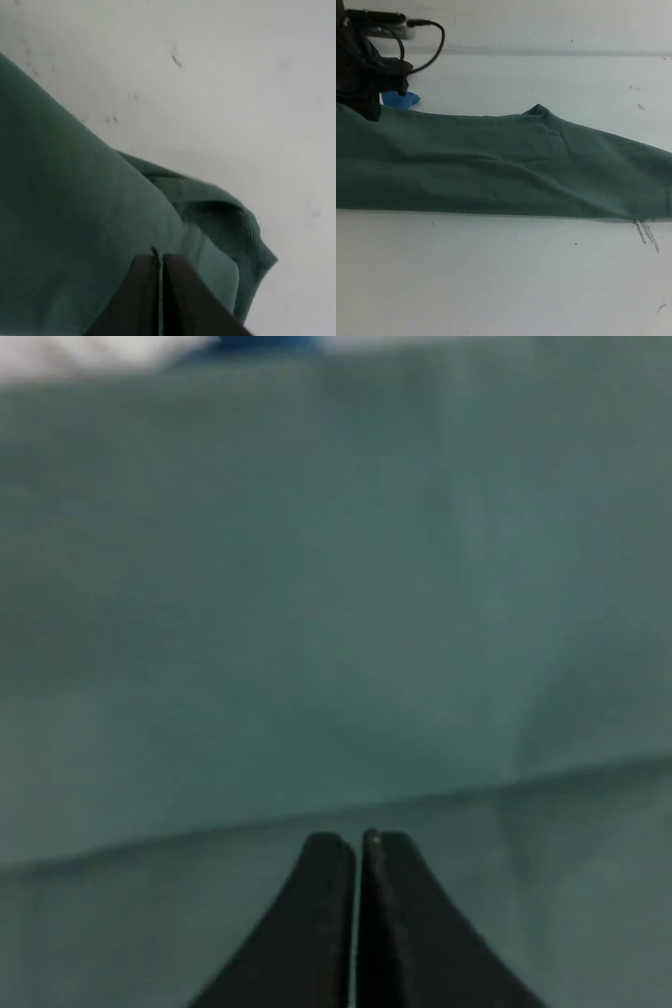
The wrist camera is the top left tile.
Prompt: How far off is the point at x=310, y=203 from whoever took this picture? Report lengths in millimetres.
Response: 220 mm

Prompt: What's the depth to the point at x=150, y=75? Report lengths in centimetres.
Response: 22.6 cm

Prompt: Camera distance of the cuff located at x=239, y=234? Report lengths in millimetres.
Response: 224 mm

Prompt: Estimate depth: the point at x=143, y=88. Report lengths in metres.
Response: 0.226 m

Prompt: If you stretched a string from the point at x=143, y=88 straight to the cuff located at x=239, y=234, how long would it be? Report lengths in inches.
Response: 3.6 in

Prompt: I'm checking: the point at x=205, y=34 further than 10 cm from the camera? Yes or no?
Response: yes

